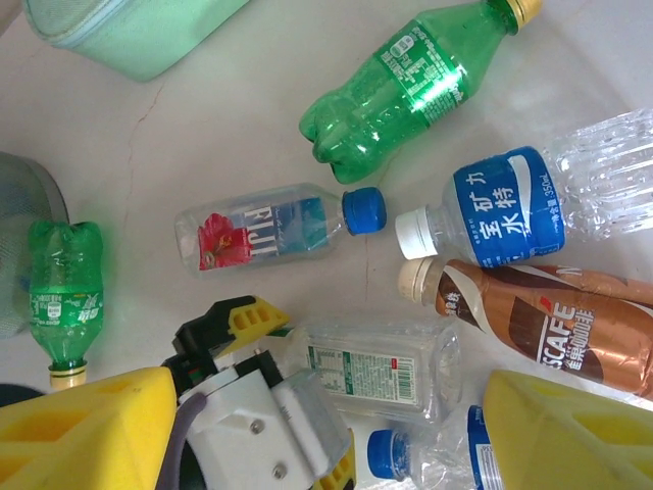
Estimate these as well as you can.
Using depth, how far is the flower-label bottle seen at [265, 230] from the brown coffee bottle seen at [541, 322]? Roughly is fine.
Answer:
roughly 176 millimeters
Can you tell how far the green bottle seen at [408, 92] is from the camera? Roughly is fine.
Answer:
I'd estimate 234 millimeters.
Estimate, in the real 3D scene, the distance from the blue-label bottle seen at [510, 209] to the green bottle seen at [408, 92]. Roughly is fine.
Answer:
Around 89 millimeters.
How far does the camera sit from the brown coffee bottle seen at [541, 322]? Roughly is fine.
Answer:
Roughly 208 millimeters.
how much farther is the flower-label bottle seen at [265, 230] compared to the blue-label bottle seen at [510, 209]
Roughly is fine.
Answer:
My estimate is 71 millimeters.
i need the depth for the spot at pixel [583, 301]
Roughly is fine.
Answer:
Depth: 201 millimeters.
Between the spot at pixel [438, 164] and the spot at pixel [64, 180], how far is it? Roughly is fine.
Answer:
The distance is about 400 millimeters.
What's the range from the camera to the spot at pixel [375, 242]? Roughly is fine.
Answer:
300 millimeters, roughly.
